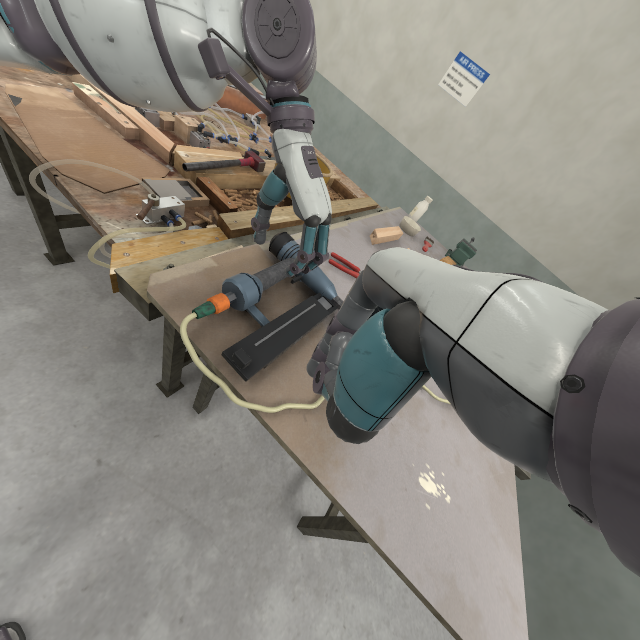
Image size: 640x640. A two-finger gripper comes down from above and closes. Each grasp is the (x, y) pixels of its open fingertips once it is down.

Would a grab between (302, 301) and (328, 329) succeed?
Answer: No

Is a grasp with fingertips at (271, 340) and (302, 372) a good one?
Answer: No

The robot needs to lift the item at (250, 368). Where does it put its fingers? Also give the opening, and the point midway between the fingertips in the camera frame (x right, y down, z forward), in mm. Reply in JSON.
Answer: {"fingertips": [[260, 322], [296, 356]], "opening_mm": 89, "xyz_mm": [-75, 35, 424]}

